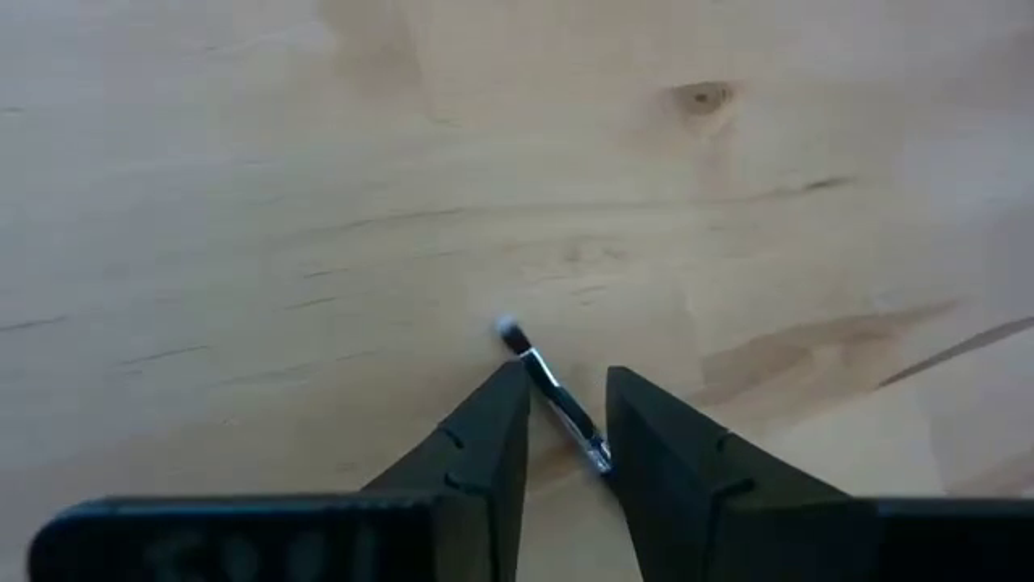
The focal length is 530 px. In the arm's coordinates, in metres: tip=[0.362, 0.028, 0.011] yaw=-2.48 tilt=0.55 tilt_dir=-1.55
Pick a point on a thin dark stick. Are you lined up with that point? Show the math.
Thin dark stick: pixel (550, 388)
Spot straight below the gripper: (565, 386)
Offset right in the image ≈ -0.003 m
Offset up in the image ≈ 0.000 m
Image right, in the arm's axes = (cos(yaw), sin(yaw)) = (cos(-2.48), sin(-2.48)) = (-0.789, -0.614)
Image up, in the arm's axes = (-sin(yaw), cos(yaw)) = (0.614, -0.789)
Move = offset right × image right + offset up × image up = -0.003 × (-0.789, -0.614) + 0.000 × (0.614, -0.789) = (0.002, 0.002) m
Target = tip + move = (0.362, 0.028) + (0.002, 0.002) = (0.364, 0.030) m
Length of the move = √(0.002² + 0.002²) = 0.003 m
Lined up (within 0.02 m)? 0.003 < 0.02, so yes
